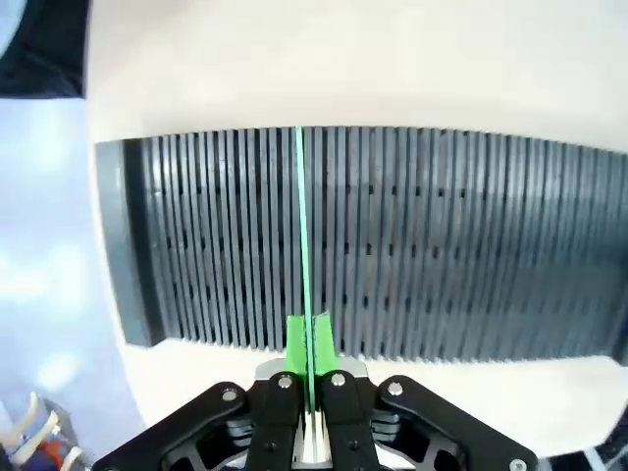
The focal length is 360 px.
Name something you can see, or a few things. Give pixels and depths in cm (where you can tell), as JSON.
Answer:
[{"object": "PCB", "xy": [300, 226]}, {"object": "rack", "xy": [442, 245], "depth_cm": 23.9}]

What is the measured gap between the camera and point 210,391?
10.0cm

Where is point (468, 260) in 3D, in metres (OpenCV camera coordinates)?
(0.111, 0.014, 0.239)

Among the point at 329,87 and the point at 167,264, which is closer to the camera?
the point at 329,87

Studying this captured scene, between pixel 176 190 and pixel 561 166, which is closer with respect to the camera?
pixel 561 166

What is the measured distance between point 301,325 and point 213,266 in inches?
6.03

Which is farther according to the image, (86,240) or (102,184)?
(86,240)

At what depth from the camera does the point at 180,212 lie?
263 millimetres

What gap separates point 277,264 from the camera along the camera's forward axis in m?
0.26

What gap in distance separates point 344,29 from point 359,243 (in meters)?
0.16

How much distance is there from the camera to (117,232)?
0.833 ft

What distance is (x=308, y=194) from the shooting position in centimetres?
24.5

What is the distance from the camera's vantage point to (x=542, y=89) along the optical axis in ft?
0.71

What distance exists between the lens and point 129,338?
0.926ft

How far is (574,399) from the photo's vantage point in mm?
276

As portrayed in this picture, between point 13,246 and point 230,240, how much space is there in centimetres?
171.1

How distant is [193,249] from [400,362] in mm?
198

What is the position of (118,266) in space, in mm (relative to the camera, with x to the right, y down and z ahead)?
(-161, 21, 263)
